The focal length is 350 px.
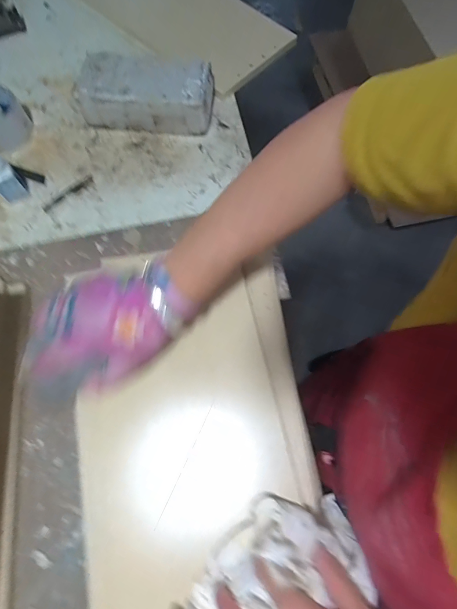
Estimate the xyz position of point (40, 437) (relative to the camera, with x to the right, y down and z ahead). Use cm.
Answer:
(-22.2, 15.6, 40.7)

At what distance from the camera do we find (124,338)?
0.987ft

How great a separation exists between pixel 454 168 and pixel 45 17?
90.6cm

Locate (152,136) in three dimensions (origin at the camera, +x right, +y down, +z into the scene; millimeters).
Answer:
(-129, -285, 585)

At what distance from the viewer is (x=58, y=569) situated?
361 millimetres

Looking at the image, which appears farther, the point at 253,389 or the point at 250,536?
the point at 253,389

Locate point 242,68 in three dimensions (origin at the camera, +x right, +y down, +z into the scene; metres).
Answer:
(0.034, -0.566, 0.829)

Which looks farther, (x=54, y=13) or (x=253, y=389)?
(x=54, y=13)

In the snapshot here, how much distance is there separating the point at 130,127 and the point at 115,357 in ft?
1.47

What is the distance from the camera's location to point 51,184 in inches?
21.97

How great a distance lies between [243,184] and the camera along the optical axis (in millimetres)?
317

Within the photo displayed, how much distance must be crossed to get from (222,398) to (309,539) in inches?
6.75

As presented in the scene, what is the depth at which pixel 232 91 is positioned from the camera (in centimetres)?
61.3

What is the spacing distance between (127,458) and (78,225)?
13.67 inches

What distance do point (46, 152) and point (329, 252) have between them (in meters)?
1.01

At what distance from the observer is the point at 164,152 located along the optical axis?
1.882ft

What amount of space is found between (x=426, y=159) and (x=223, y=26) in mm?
752

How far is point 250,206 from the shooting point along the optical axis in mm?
318

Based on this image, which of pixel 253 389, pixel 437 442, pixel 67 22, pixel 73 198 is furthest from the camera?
pixel 67 22

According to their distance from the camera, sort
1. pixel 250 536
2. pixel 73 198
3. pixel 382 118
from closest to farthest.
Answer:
pixel 382 118 → pixel 250 536 → pixel 73 198

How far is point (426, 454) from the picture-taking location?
0.20 m

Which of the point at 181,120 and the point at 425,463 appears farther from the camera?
the point at 181,120

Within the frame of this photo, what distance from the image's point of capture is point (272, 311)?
0.40 m
